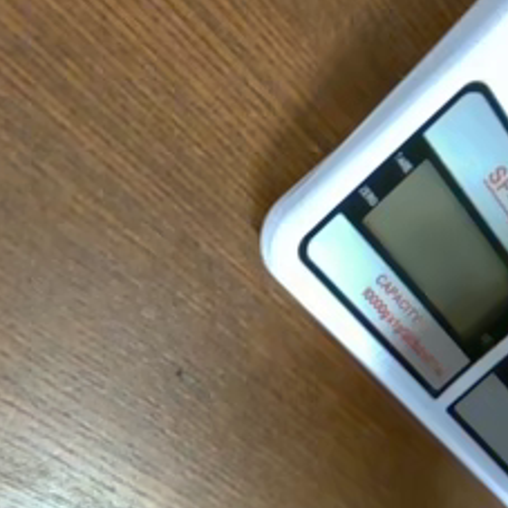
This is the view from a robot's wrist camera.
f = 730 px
Is less or more of the display found on the photo's right half than on its left half?
more
Compared with the spot now at the image centre, does the display slip out of the picture earlier or later when the camera turns right?
later
